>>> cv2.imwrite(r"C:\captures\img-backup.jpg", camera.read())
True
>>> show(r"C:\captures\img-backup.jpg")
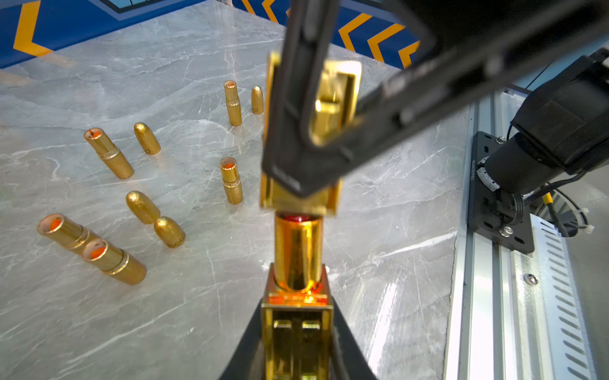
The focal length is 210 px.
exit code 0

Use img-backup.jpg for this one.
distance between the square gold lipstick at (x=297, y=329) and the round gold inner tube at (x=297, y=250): 2.5 centimeters
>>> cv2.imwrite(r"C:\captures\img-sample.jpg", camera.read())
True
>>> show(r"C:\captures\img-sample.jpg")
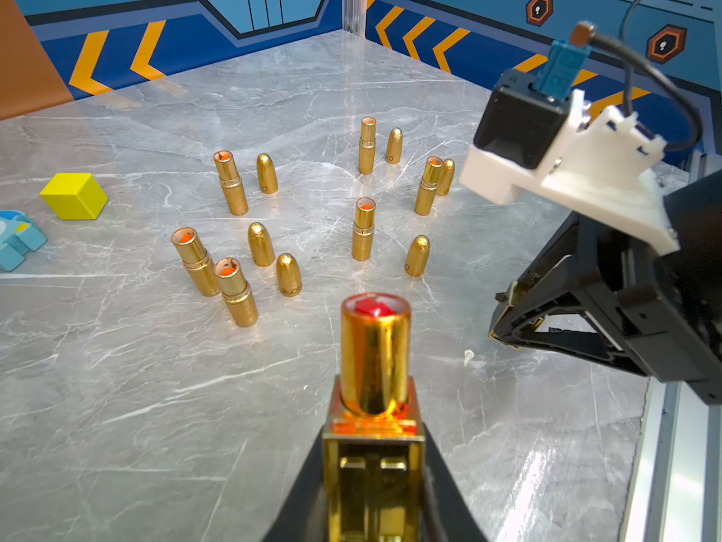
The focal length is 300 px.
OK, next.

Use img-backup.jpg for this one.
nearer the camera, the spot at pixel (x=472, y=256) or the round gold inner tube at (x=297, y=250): The round gold inner tube at (x=297, y=250)
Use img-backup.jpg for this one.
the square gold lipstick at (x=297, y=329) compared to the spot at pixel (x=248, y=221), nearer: The square gold lipstick at (x=297, y=329)
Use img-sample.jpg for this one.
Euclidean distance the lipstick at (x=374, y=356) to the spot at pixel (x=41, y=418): 25.4 centimeters
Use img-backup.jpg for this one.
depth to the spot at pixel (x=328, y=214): 6.8 centimeters
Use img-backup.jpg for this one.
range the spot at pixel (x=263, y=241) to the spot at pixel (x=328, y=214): 17.6 centimeters
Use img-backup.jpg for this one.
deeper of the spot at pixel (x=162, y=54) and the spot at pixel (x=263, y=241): The spot at pixel (x=162, y=54)
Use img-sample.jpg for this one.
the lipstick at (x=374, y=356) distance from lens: 6.8 centimeters
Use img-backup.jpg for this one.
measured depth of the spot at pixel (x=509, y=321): 21.5 centimeters
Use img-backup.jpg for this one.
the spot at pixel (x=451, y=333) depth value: 20.3 centimeters
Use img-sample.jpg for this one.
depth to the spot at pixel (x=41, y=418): 20.2 centimeters
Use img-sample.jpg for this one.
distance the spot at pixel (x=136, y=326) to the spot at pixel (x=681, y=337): 32.2 centimeters
